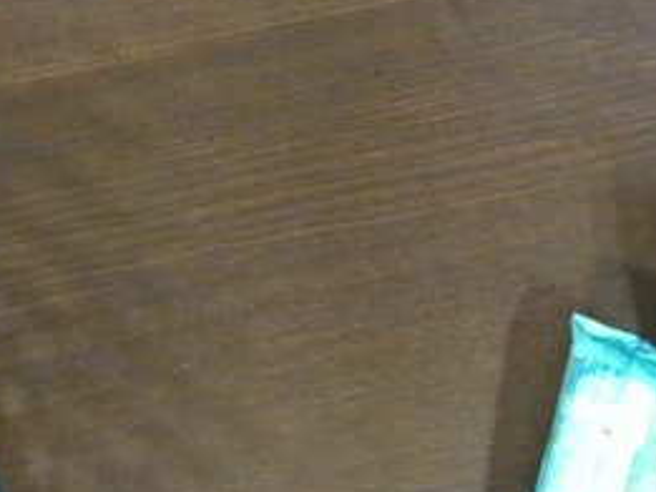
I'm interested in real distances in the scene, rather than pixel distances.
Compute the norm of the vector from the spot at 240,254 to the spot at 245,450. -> around 93 mm
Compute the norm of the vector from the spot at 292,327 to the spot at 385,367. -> around 48 mm
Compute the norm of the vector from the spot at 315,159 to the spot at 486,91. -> around 89 mm
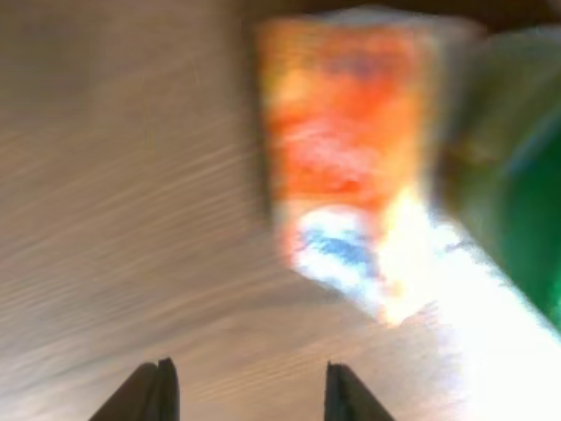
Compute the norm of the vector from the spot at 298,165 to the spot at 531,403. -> around 164 mm
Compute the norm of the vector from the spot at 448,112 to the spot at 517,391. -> around 153 mm
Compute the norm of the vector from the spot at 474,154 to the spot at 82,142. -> around 117 mm
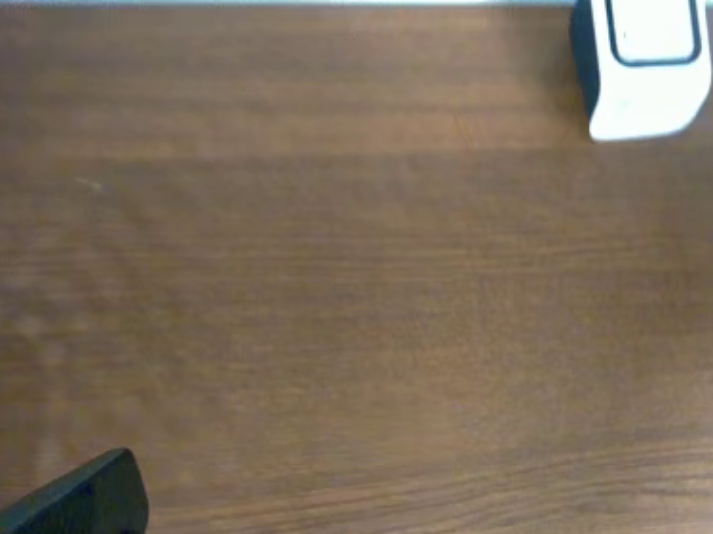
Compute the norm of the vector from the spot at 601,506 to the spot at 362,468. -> around 159 mm
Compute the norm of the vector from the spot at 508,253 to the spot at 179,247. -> around 237 mm
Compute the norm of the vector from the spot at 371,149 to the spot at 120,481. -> around 410 mm
